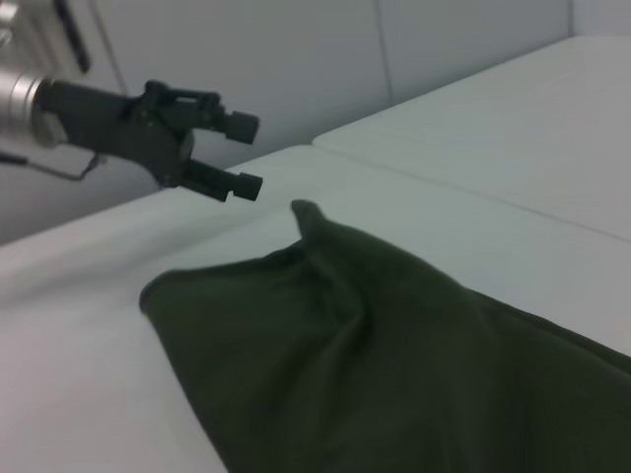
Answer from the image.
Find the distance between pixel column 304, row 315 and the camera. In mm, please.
436 mm.
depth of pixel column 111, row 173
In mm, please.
Looks like 807 mm.
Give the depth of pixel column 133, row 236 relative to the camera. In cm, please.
It's about 65.9 cm away.
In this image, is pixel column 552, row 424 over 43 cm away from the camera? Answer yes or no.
no
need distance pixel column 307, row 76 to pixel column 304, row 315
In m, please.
Estimated: 0.538 m.
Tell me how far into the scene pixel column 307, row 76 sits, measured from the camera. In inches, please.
The camera is 34.8 in from pixel column 307, row 76.
